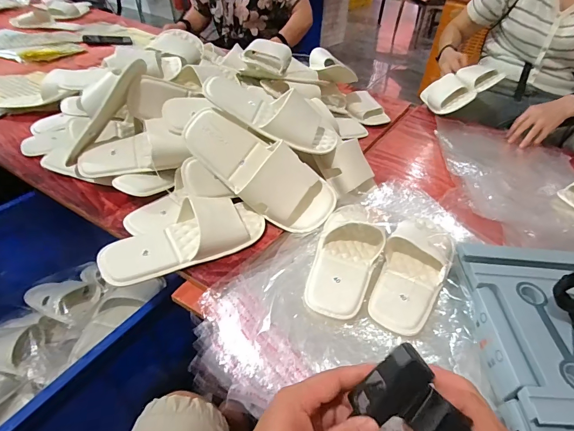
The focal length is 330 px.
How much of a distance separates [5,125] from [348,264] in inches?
34.68

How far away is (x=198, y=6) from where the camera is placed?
1590mm

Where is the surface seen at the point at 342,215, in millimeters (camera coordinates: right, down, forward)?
(95, 0, 560)

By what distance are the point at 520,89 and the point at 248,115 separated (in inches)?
42.35

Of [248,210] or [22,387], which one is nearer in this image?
[248,210]

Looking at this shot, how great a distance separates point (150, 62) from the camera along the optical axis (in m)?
0.701

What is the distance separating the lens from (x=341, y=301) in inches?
17.40

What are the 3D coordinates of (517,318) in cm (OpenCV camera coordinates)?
(29.1, 13.1, 40.0)

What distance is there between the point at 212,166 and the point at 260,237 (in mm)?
150

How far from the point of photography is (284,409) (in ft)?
0.848

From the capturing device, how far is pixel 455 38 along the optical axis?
1.136 metres

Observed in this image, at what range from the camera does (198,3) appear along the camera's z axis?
62.44 inches

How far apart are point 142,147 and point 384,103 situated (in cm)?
79.2

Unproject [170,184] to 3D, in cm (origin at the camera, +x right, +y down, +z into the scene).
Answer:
(-21.4, -5.6, 64.1)

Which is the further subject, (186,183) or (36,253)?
(36,253)

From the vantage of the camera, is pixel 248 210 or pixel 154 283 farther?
pixel 154 283

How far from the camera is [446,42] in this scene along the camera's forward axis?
1.141 metres

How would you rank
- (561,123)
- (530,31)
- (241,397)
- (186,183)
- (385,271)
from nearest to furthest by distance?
(241,397) < (385,271) < (186,183) < (561,123) < (530,31)

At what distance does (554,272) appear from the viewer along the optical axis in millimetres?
445

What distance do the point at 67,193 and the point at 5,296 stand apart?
18.27 inches

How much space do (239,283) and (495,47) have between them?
4.272ft

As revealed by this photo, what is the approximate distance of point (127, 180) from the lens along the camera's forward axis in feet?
2.026

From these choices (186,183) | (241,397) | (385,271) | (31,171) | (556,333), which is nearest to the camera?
(241,397)
